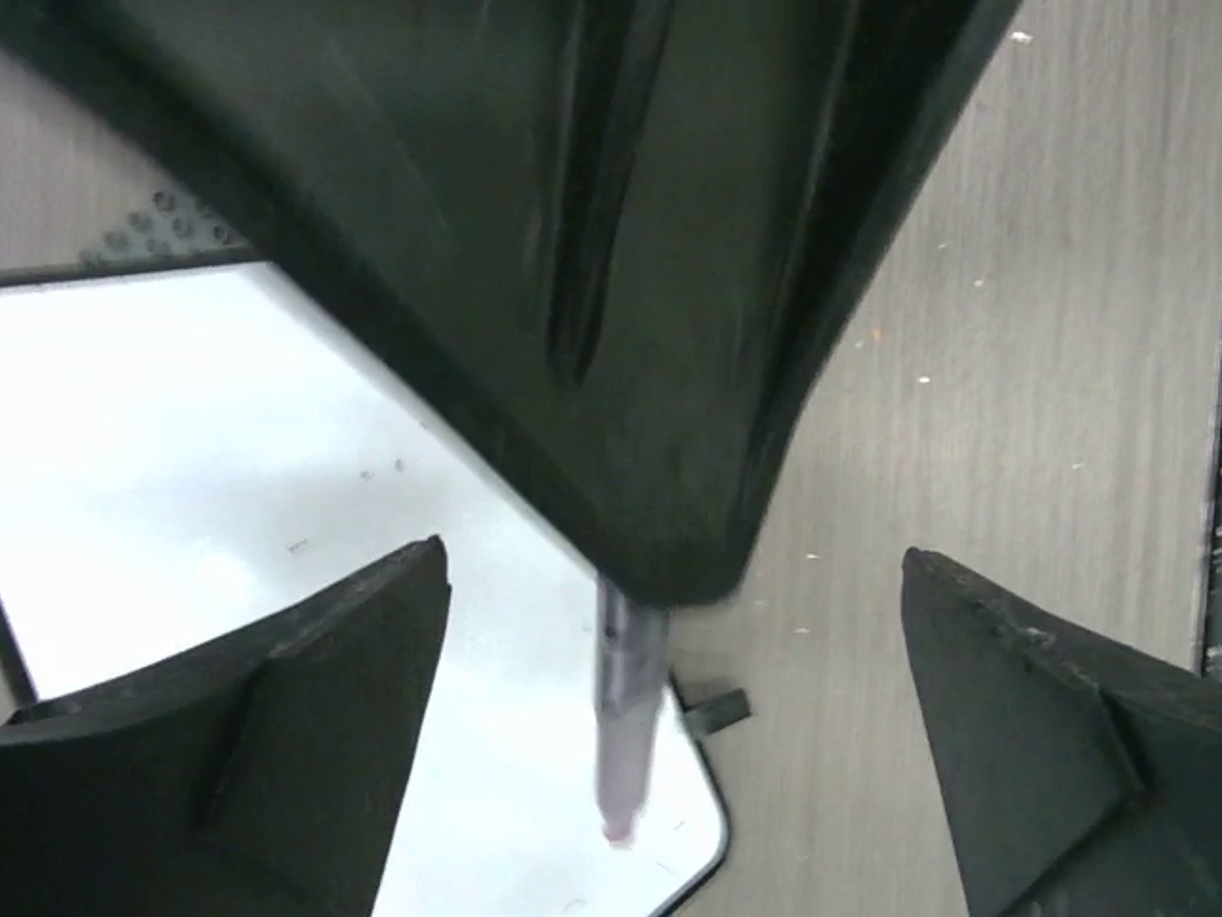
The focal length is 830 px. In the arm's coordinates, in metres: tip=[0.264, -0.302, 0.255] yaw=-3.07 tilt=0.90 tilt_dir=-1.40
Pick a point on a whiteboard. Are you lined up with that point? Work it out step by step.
Whiteboard: at (165, 461)
Where the gripper would land if lowered straight down: (671, 562)
Error right in the picture ≈ -0.175 m
Error up in the picture ≈ 0.022 m
Picture right, in the arm's axes = (cos(yaw), sin(yaw)) = (cos(-3.07), sin(-3.07)) = (-0.997, -0.072)
Picture up, in the arm's axes = (-sin(yaw), cos(yaw)) = (0.072, -0.997)
Move = error right × picture right + error up × picture up = -0.175 × (-0.997, -0.072) + 0.022 × (0.072, -0.997) = (0.176, -0.009) m
New position = tip + move = (0.264, -0.302) + (0.176, -0.009) = (0.440, -0.311) m
Length of the move = √(0.176² + (-0.009)²) = 0.176 m
Lined up (within 0.02 m)? 0.176 ≥ 0.02, so no
